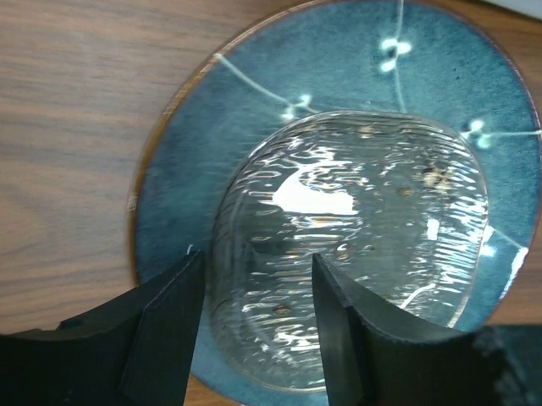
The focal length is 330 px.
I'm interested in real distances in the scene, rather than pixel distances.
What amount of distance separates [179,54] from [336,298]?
5.76 inches

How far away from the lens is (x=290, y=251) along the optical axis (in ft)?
0.509

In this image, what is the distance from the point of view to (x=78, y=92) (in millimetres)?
165

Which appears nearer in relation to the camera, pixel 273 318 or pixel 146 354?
pixel 146 354

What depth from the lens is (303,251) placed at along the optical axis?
15.8cm

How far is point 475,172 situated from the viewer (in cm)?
17.5

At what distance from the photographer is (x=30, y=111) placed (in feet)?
0.533

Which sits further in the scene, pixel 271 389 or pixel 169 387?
pixel 271 389

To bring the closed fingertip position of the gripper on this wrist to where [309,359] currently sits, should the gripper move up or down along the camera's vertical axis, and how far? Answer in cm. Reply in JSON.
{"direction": "down", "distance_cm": 5.4}

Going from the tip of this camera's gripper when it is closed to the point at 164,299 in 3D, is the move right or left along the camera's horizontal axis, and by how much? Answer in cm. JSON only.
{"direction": "left", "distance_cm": 2.3}

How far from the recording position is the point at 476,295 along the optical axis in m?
0.193

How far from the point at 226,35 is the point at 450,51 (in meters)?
0.109

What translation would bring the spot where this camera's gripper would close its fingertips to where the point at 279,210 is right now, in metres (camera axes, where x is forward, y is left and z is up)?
(0.001, -0.010, 0.022)

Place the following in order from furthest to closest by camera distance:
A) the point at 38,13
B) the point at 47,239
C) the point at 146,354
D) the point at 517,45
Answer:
the point at 517,45 > the point at 47,239 > the point at 38,13 > the point at 146,354

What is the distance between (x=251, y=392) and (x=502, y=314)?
0.225 meters

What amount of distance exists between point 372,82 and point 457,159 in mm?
66

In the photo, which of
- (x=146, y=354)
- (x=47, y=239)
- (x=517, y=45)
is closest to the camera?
(x=146, y=354)

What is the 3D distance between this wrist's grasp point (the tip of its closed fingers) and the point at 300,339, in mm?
49

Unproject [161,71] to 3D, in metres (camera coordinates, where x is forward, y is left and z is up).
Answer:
(0.170, 0.060, 0.070)

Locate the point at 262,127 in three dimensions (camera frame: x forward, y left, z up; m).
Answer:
(0.131, 0.005, 0.031)

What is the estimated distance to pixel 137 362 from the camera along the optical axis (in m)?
0.073

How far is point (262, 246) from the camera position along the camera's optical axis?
0.489 ft

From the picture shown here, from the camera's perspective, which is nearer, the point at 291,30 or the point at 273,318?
the point at 291,30

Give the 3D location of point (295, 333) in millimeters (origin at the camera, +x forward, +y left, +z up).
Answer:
(162, -10, -63)

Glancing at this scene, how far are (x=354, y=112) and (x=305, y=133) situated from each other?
2.5 cm

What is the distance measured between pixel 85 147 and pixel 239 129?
97mm

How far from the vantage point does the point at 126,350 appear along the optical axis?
0.068 metres
